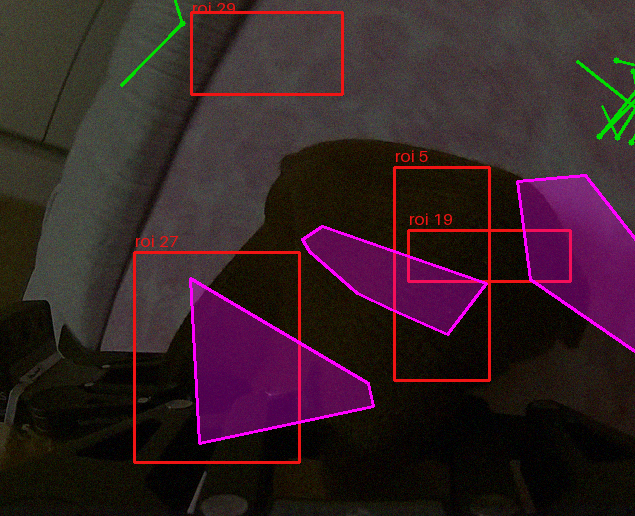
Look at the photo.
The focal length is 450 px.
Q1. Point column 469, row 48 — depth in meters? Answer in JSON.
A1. {"estimate_m": 0.290}

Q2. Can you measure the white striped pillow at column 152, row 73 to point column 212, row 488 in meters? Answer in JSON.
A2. {"estimate_m": 0.743}

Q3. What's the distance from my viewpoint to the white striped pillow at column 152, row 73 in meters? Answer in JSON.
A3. {"estimate_m": 0.673}

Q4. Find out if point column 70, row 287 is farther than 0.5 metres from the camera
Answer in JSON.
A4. {"estimate": true}

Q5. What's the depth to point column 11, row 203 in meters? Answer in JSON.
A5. {"estimate_m": 1.856}

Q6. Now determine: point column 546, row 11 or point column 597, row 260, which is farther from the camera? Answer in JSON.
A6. {"estimate": "point column 546, row 11"}

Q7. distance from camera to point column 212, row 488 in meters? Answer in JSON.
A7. {"estimate_m": 0.062}

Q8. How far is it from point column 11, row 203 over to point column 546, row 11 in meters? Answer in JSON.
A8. {"estimate_m": 2.302}

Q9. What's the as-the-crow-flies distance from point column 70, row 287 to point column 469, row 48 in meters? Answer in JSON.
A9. {"estimate_m": 0.846}

